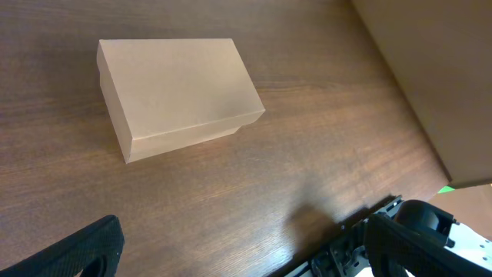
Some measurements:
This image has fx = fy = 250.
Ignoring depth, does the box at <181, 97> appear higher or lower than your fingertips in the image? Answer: higher
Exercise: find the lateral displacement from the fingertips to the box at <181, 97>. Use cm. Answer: 8.3 cm left
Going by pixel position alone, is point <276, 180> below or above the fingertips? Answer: above
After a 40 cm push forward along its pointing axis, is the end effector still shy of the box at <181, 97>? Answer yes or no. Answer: no
